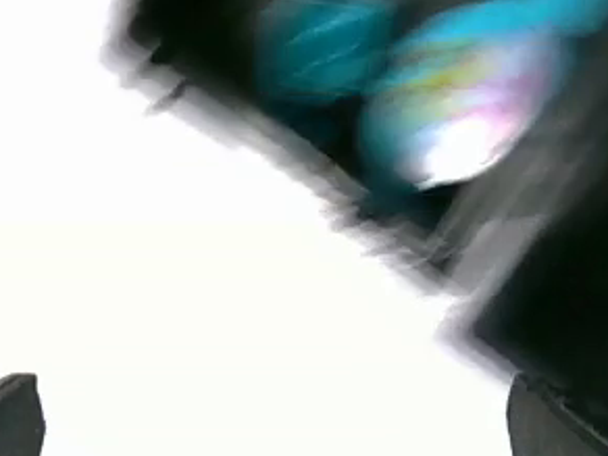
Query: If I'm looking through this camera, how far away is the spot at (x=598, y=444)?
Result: About 10.5 centimetres.
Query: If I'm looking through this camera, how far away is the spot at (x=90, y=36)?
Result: About 37.1 centimetres.
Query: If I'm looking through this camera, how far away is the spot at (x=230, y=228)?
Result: About 35.3 centimetres.
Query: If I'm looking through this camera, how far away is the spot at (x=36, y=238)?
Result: About 40.3 centimetres.
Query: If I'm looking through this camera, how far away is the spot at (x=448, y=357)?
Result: About 31.9 centimetres.
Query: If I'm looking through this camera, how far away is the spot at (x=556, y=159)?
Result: About 21.6 centimetres.
